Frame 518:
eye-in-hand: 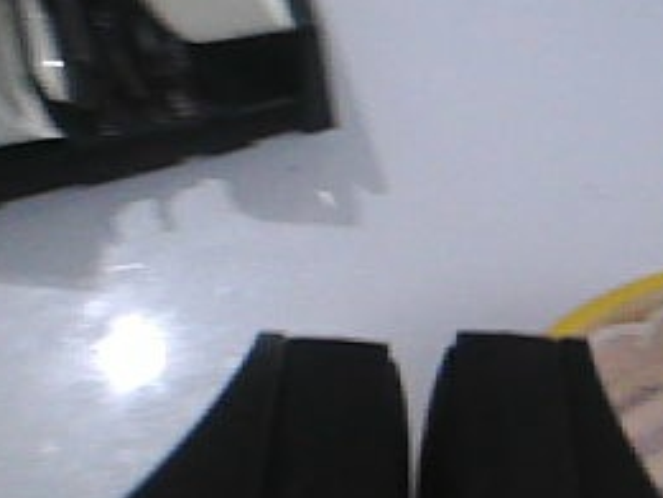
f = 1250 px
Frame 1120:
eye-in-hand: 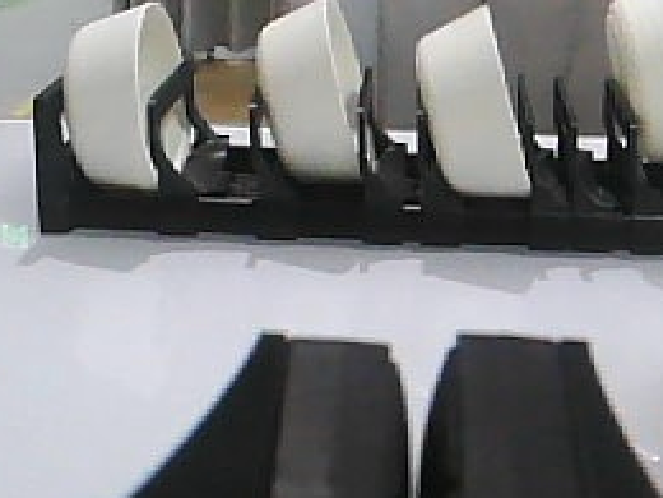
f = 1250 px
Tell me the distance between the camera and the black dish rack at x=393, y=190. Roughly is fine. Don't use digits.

seventy-two centimetres

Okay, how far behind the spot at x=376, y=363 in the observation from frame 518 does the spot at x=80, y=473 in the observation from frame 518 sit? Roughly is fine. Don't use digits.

forty-two centimetres

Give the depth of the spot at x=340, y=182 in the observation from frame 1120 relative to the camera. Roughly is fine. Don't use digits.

seventy-three centimetres

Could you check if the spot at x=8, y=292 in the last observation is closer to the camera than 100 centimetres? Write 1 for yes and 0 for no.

1

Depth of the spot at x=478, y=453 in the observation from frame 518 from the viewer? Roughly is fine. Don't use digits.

ten centimetres

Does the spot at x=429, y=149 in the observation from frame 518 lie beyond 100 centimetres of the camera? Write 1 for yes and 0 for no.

0

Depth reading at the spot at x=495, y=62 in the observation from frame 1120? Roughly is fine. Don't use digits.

sixty-eight centimetres

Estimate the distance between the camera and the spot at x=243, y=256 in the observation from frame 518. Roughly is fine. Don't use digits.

fifty-seven centimetres

